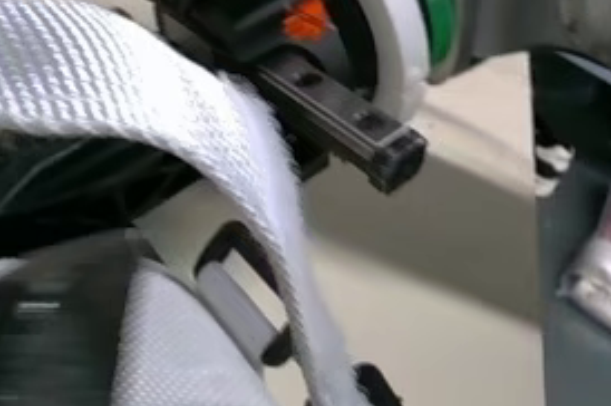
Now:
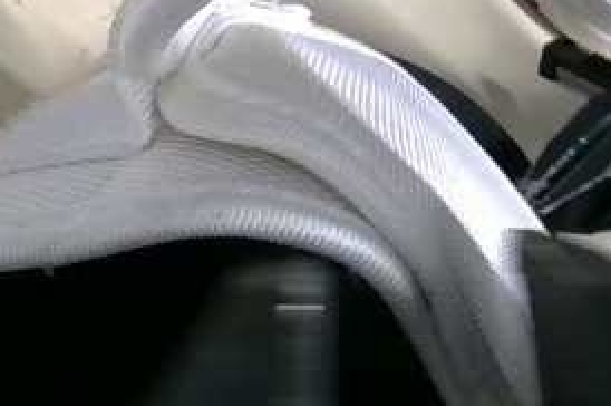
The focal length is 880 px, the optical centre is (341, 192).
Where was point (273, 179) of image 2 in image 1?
out of view
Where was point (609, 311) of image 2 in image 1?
on the gripper
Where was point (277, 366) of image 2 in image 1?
on the gripper
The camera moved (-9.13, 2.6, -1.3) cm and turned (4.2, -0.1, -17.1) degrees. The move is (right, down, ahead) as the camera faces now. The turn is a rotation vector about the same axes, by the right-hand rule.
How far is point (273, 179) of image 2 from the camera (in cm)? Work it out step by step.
In image 1: out of view, so can't triangulate
Depth ≈ 8.9 cm
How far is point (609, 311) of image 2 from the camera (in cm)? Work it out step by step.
In image 1: it moves with the camera, so can't triangulate
Depth ≈ 7.6 cm
